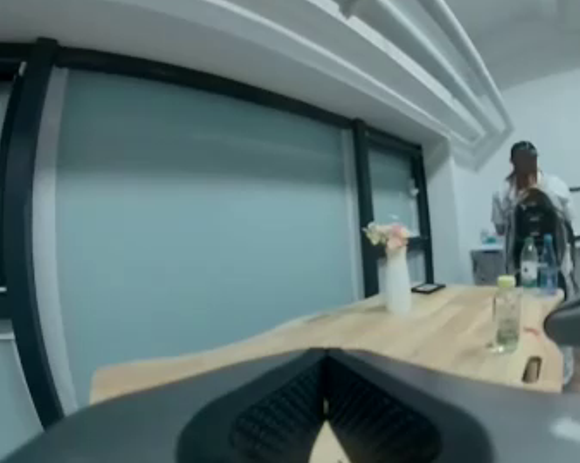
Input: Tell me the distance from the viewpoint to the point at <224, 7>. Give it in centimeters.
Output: Depth: 81.4 centimeters.
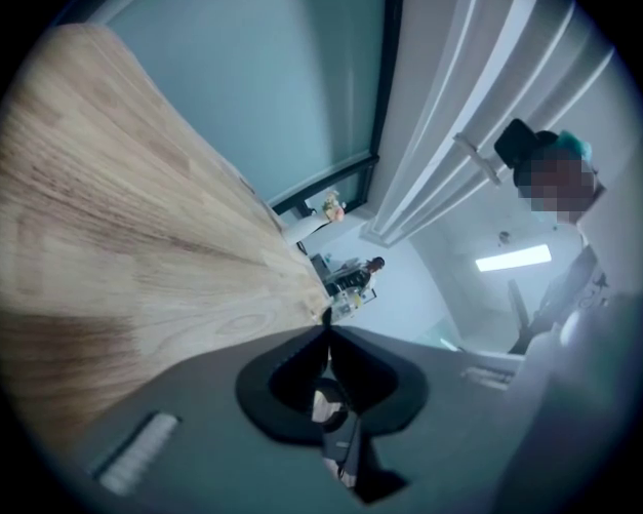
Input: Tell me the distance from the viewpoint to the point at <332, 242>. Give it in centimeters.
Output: Depth: 253.7 centimeters.
